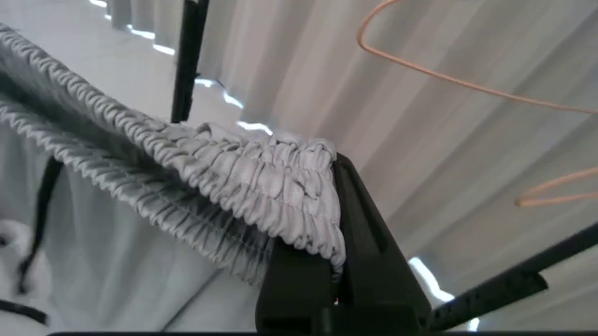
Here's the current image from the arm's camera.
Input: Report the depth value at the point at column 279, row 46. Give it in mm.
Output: 1260
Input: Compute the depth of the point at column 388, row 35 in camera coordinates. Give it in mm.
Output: 1007
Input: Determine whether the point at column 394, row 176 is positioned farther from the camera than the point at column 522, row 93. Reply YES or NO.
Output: YES.
